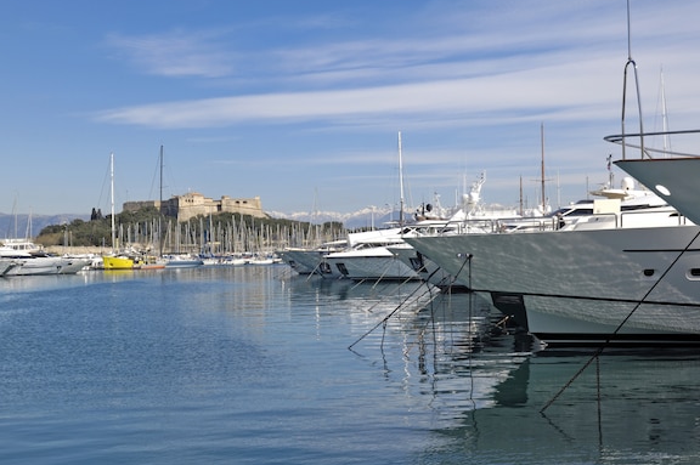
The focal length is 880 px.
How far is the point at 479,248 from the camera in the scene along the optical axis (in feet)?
72.9

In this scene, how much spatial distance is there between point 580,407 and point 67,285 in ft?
211

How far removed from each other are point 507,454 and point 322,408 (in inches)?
172

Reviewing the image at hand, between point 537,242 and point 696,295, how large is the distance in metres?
3.67

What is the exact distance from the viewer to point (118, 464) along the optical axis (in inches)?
486

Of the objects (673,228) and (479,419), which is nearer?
(479,419)

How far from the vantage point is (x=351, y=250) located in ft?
211

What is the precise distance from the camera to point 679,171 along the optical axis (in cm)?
1350

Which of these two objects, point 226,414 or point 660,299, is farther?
point 660,299

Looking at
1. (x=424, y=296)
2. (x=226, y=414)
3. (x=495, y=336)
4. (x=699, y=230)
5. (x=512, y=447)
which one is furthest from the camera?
(x=424, y=296)

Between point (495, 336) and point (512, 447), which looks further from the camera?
point (495, 336)

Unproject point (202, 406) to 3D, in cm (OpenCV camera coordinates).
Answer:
(-277, 326, 1645)

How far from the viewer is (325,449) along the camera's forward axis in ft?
41.9

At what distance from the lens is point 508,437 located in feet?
43.8

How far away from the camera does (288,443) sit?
13.2 meters

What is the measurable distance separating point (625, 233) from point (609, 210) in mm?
2342

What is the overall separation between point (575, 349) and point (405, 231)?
1203 inches

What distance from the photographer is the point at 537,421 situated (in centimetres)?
1440

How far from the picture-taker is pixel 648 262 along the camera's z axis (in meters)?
19.5

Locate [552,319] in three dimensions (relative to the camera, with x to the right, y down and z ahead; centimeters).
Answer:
(502, 217, 2177)

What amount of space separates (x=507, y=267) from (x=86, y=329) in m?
18.3

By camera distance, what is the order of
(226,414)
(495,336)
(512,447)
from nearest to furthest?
(512,447), (226,414), (495,336)

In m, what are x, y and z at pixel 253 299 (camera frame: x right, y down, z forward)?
(-5.43, 3.76, 49.37)
